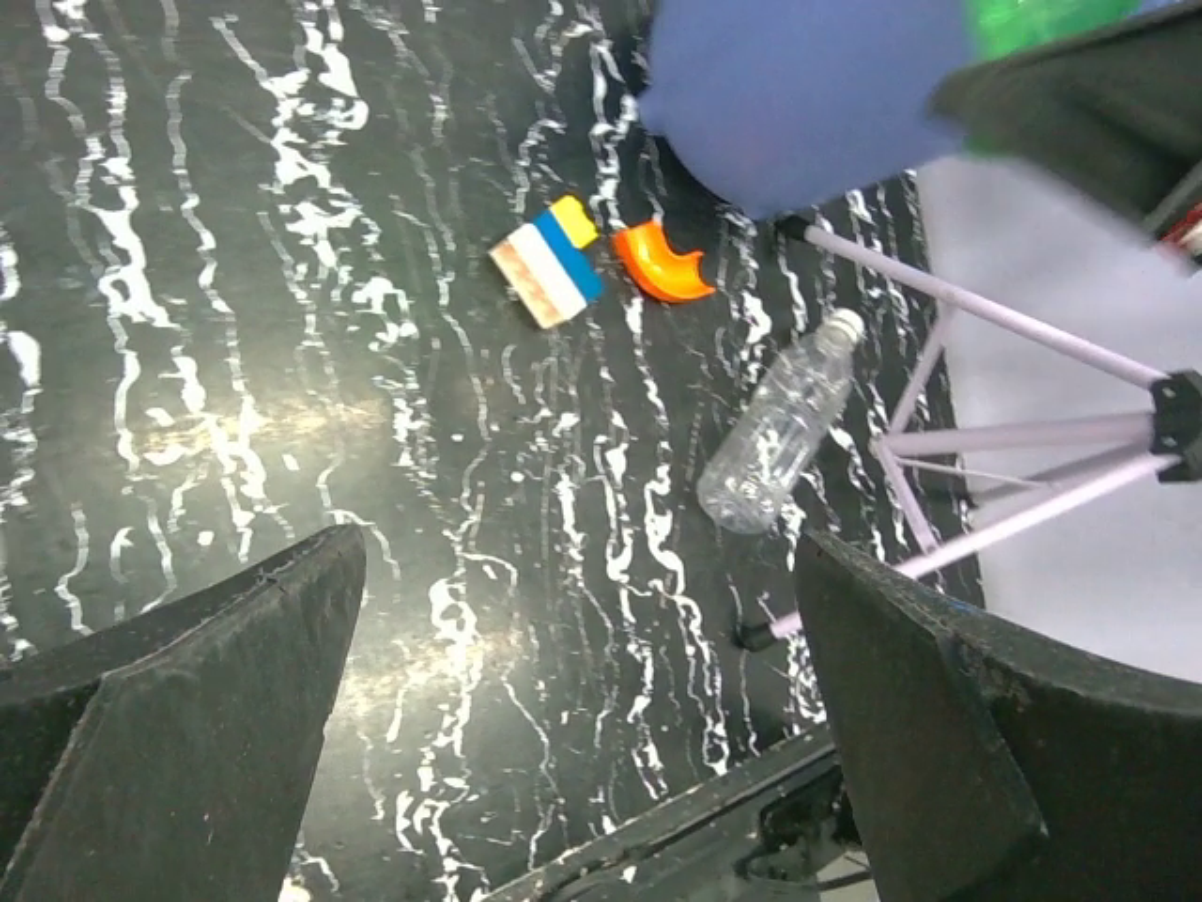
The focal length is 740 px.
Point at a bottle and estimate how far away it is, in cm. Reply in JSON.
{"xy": [748, 480], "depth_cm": 52.1}
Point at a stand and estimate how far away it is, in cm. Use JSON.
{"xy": [1150, 440], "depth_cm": 46.7}
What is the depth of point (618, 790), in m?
0.518
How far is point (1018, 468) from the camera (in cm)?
70.9
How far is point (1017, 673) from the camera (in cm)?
7.6
